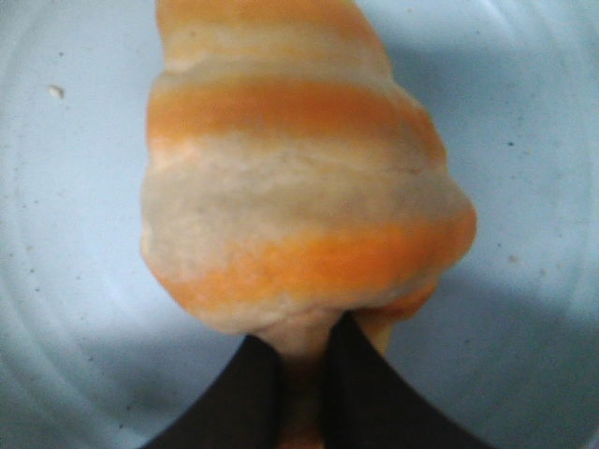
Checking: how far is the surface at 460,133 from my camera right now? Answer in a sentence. The scene depth at the surface at 460,133 is 136 mm.
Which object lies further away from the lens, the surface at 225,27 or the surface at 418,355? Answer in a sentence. In terms of distance to the camera, between the surface at 225,27 and the surface at 418,355 the larger belongs to the surface at 418,355.
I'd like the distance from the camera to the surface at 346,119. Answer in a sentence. In camera coordinates, the surface at 346,119 has a depth of 88 mm.
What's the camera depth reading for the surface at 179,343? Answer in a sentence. The distance from the camera to the surface at 179,343 is 125 mm.
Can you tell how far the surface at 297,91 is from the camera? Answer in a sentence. From the viewpoint of this photo, the surface at 297,91 is 89 mm away.
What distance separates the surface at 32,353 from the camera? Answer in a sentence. Measured from the camera, the surface at 32,353 is 118 mm away.
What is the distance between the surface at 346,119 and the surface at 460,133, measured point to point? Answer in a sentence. The real-world distance between the surface at 346,119 and the surface at 460,133 is approximately 62 mm.
